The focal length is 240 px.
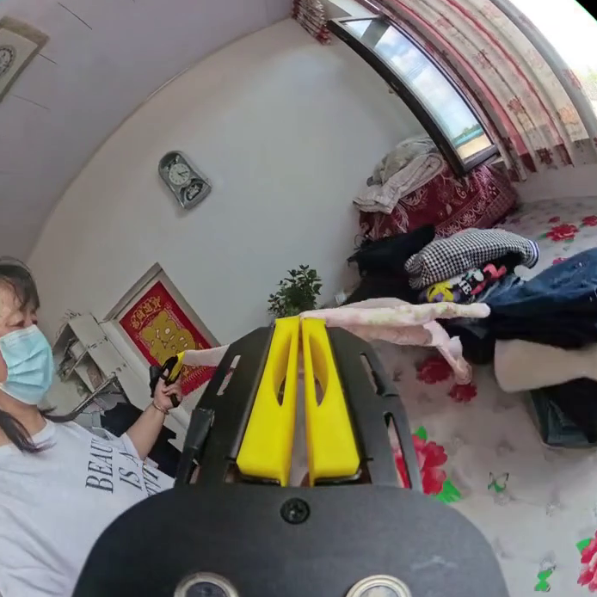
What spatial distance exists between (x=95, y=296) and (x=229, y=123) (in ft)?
7.08

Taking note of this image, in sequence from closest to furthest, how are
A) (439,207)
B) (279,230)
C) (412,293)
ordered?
(412,293)
(439,207)
(279,230)

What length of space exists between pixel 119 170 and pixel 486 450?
9.976ft

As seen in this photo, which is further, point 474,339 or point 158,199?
point 158,199

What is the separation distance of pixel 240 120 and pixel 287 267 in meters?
1.37

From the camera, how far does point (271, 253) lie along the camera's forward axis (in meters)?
2.01

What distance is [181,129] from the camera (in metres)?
1.71

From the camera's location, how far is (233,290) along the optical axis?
204.6 cm

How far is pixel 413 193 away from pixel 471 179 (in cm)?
47.3

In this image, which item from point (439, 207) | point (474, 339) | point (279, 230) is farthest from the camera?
point (279, 230)

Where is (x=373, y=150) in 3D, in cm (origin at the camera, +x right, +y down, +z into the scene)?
(64.9, -127.2, 182.9)

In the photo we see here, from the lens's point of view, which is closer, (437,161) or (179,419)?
(437,161)

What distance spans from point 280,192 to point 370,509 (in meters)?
2.09

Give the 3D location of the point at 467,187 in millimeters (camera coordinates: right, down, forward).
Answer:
(1174, -791, 1363)

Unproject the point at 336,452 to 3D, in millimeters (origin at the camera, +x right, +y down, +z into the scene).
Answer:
(11, 42, 58)

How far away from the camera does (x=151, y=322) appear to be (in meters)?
2.17

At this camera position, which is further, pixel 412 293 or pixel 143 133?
pixel 143 133

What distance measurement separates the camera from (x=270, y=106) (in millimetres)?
1721

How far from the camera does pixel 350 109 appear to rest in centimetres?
173.8

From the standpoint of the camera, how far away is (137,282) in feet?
6.68

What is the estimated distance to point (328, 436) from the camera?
0.205ft

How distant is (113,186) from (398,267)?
2.52 m

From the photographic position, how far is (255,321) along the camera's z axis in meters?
2.10
